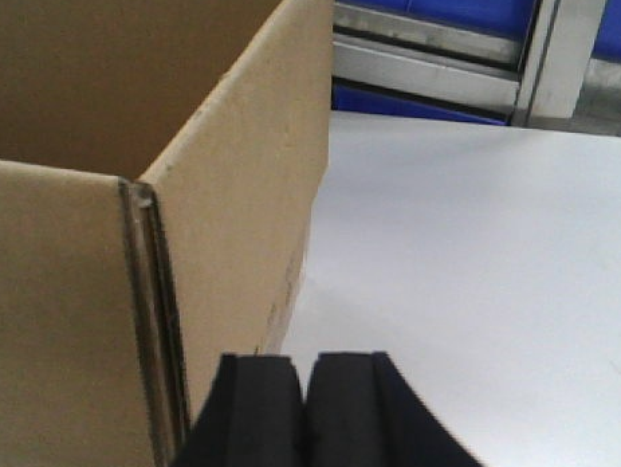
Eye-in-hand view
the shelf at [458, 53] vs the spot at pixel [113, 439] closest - The spot at pixel [113, 439]
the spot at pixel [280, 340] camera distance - 0.362 meters
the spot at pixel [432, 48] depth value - 0.799 meters
